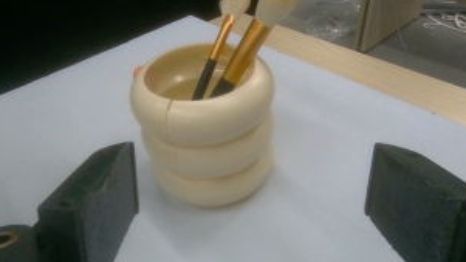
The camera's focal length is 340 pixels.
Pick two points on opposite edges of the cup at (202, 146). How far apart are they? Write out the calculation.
Physical size ≈ 12.6 cm
Endpoints: (202, 44), (202, 205)
Size in pixels = 205 - 44 = 161 px
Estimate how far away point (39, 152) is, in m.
0.33
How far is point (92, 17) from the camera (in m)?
0.48
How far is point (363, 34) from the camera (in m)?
1.61
